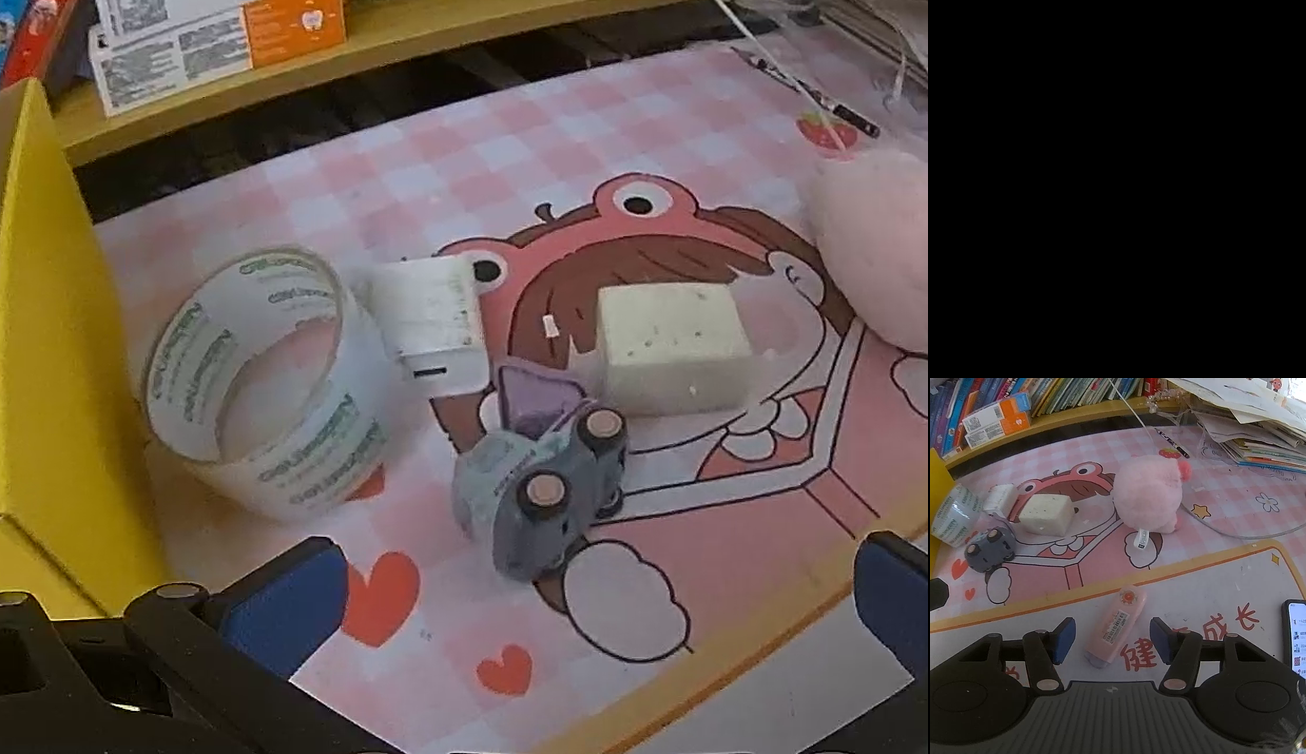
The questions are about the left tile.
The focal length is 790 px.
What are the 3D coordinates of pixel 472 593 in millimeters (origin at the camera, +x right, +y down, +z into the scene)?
(2, 69, 246)

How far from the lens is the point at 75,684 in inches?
2.90

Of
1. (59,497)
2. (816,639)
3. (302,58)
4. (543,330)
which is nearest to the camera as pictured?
(59,497)

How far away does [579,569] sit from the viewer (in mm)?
248

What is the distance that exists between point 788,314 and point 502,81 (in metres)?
0.356

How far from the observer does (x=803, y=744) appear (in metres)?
0.200

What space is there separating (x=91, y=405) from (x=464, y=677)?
14.2 centimetres

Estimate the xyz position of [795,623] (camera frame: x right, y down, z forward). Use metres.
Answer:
(0.103, 0.080, 0.226)

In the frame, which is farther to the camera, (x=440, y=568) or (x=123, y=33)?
(x=123, y=33)

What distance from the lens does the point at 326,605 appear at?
0.430 ft

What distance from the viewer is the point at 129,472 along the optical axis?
0.251 m

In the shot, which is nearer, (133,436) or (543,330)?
(133,436)

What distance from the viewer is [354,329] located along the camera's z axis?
240mm

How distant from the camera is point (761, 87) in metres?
0.448

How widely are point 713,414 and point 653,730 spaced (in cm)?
12.4

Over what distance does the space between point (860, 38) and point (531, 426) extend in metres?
0.449

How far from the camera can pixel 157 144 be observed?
456 millimetres

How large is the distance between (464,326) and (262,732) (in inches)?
8.82

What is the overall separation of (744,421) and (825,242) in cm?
9.0

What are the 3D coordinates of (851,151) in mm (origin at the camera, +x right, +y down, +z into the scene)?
(218, -130, 398)

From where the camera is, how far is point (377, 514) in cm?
26.8

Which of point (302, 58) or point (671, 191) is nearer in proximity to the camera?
point (671, 191)

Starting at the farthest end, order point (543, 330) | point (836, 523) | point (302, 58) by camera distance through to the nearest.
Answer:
point (302, 58), point (543, 330), point (836, 523)
